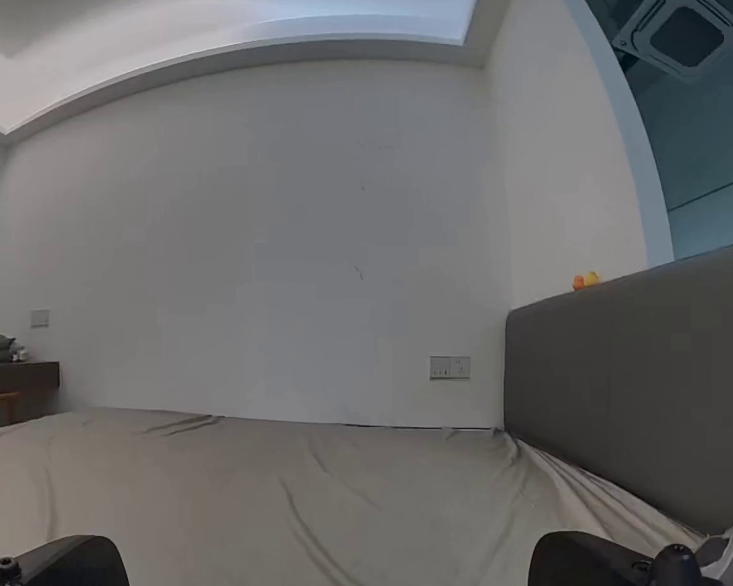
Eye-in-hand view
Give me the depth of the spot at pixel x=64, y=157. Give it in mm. 1617 millimetres.
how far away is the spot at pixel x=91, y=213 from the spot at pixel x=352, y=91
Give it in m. 1.512 metres.
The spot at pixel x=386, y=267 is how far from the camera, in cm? 151.9 centimetres.
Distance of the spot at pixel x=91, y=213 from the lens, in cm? 154.6 centimetres.
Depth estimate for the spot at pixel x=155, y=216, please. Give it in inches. 60.7 inches.
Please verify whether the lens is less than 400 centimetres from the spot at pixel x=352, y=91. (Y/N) Y.
